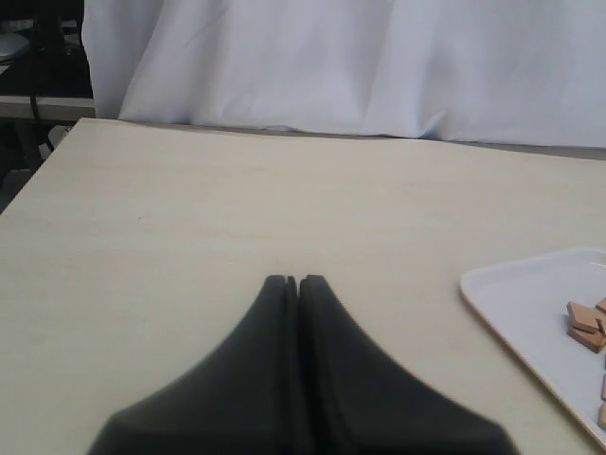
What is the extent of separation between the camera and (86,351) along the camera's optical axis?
32.6 centimetres

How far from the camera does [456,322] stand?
38.0 cm

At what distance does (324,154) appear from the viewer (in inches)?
24.76

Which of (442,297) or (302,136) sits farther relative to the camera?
(302,136)

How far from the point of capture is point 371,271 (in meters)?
0.426

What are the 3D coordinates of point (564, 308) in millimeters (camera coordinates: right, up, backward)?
(228, -88, -407)

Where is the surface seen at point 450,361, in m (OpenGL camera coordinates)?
(0.110, -0.114, -0.346)

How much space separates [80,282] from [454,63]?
53.3cm

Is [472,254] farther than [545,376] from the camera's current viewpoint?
Yes

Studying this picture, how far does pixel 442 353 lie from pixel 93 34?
562 mm

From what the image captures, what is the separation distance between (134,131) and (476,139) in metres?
0.495

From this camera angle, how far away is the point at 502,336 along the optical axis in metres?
0.363

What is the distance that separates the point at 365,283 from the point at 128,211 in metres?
0.248

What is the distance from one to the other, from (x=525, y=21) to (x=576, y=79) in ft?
0.388

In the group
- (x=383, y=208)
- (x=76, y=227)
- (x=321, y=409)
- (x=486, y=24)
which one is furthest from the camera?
(x=486, y=24)

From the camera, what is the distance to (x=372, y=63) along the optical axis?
2.074 ft

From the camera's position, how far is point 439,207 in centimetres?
53.7

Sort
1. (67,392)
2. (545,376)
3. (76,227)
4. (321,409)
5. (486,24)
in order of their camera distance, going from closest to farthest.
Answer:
(321,409)
(67,392)
(545,376)
(76,227)
(486,24)

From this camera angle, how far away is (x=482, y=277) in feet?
1.397

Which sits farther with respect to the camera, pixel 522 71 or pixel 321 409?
pixel 522 71

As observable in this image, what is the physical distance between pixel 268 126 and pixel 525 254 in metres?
0.374

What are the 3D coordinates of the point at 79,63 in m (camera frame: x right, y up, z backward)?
(-0.358, 0.231, -0.758)

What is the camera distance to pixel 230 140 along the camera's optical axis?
2.103 ft
